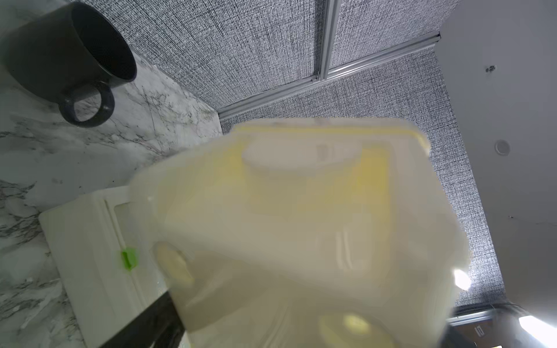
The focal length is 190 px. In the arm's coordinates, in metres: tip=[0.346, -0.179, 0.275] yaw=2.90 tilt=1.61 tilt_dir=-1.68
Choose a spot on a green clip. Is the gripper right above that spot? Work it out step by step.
Green clip: pixel (129, 259)
Going straight down, the gripper lands: left of the picture
Offset right in the picture ~ 0.014 m
Offset up in the picture ~ 0.101 m
Picture right, in the arm's axes = (cos(yaw), sin(yaw)) = (cos(2.90), sin(2.90)) = (-0.971, 0.239)
Picture up, in the arm's axes = (-sin(yaw), cos(yaw)) = (-0.239, -0.971)
Move = offset right * picture right + offset up * picture up = 0.014 * (-0.971, 0.239) + 0.101 * (-0.239, -0.971) = (-0.038, -0.095) m
Goal = tip + move = (0.346, -0.179) + (-0.038, -0.095) = (0.308, -0.274) m
Distance to move = sqrt((-0.038)**2 + (-0.095)**2) = 0.102 m
Lined up (within 0.02 m)? 0.102 >= 0.02, so no
